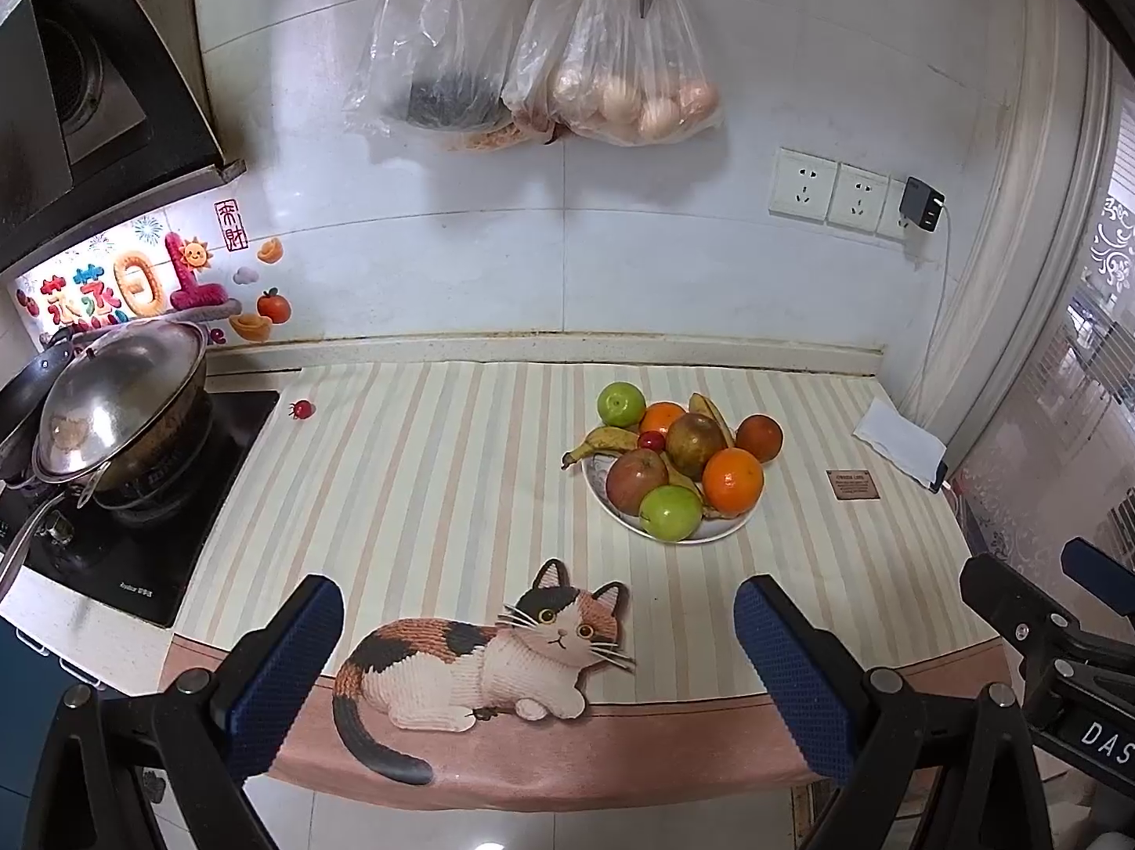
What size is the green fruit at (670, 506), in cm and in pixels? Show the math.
Real span ~ 5.2 cm
Edges: (670, 485), (670, 542)
Span in the image = 542 - 485 = 57 px
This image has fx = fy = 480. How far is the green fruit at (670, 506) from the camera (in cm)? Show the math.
Depth = focal length * real span / span in the image = 480 * 5.2 / 57 = 43.8 cm
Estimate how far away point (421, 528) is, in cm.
49.4
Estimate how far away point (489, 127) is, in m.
0.39
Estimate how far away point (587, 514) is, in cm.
50.2
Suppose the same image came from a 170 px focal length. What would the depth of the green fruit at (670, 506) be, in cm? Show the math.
Depth = focal length * real span / span in the image = 170 * 5.2 / 57 = 15.5 cm
